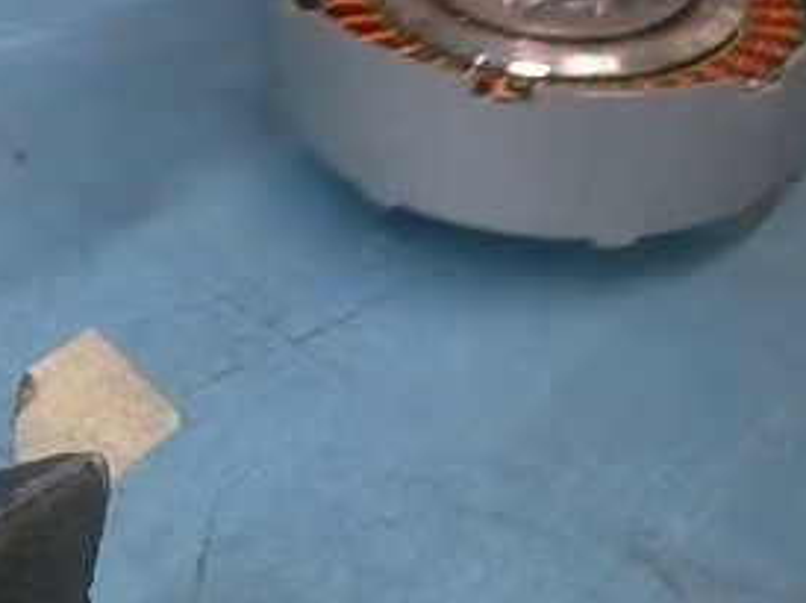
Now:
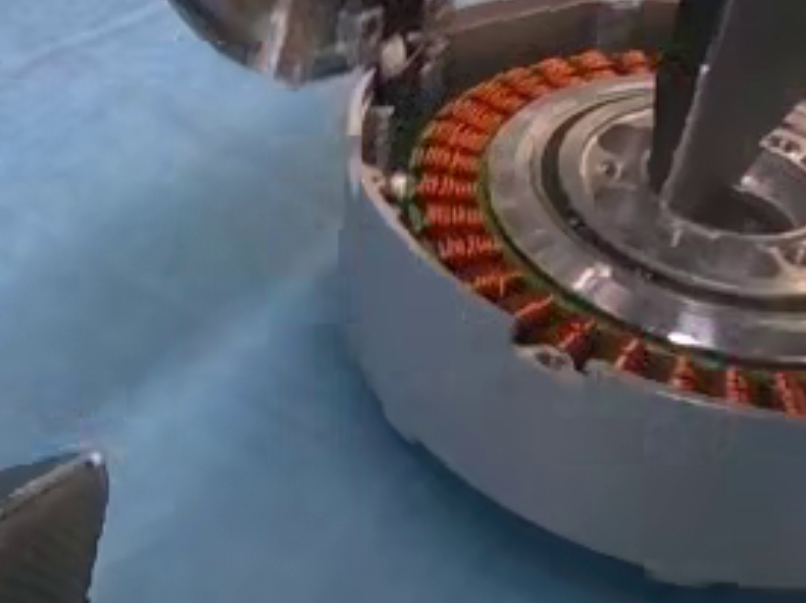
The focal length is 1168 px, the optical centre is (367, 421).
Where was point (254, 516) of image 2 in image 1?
[677, 426]
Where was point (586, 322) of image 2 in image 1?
moved
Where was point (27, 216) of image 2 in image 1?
hidden
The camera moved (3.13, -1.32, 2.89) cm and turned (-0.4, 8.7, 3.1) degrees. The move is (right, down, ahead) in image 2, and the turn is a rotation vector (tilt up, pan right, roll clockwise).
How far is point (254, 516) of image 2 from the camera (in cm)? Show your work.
Match in image 1: (677, 426)
Lens distortion: small
Corrected for the turn = (677, 426) rotated by (0.4, -8.7, -3.1) degrees = (493, 406)
Disparity in x = 493 - 254 = 239 px
Pixels from centre = 493 - 367 = 126 px
Depth = (focal length * move right - pixels from centre * move ahead) / disparity = (1168 * 3.13 - 126 * 2.89) / 239 = (3655.84 - 364.14) / 239 = 3291.7 / 239 = 13.8 cm
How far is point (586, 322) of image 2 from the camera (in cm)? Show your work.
Match in image 1: it moved, so can't triangulate
Depth ~ 12.1 cm
